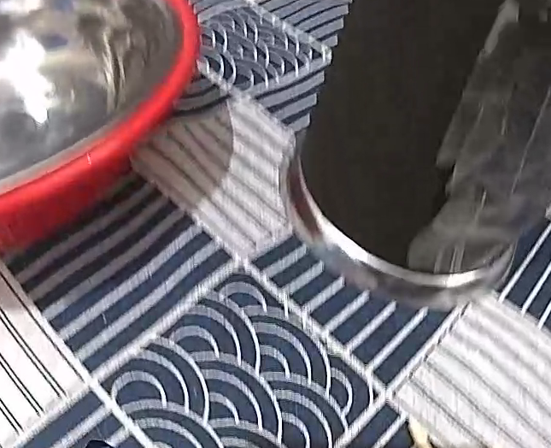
Input: Give me the range from the camera to the surface at [313, 12]. [millimetres] A rough figure will do.
Output: That's 335 mm.
Input: Say the depth of the surface at [450, 176]. [millimetres] A rough figure will do.
Output: Maybe 157 mm.
Input: Please determine how far apart the surface at [522, 168] and the surface at [106, 217] are. [millimetres] A rough figure will do.
Output: It comes to 157 mm.
